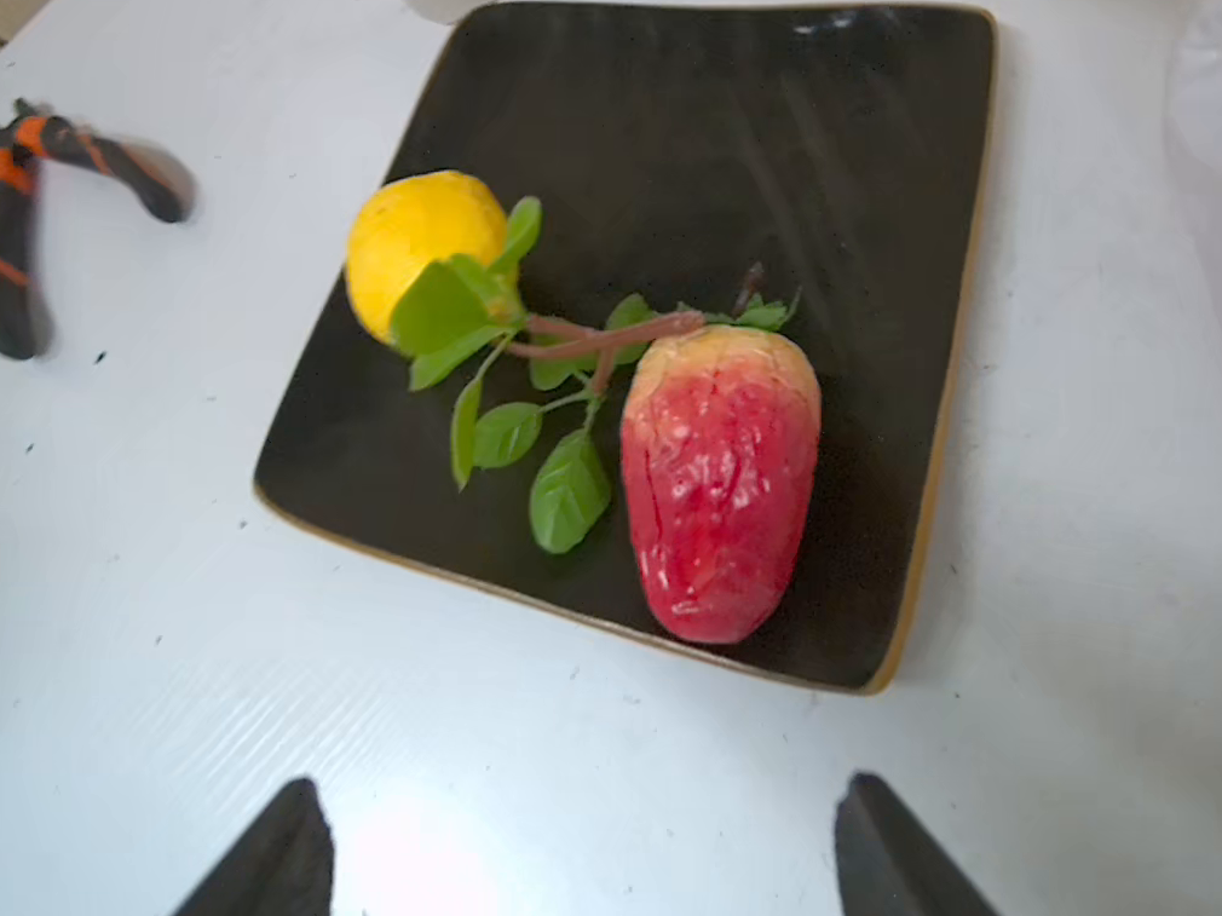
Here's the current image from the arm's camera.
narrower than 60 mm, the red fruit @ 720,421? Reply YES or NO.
YES.

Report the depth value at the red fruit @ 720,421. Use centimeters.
About 19.2 cm.

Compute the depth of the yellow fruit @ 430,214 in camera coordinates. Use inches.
About 9.4 in.

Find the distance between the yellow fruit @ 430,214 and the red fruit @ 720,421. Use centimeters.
About 10.5 cm.

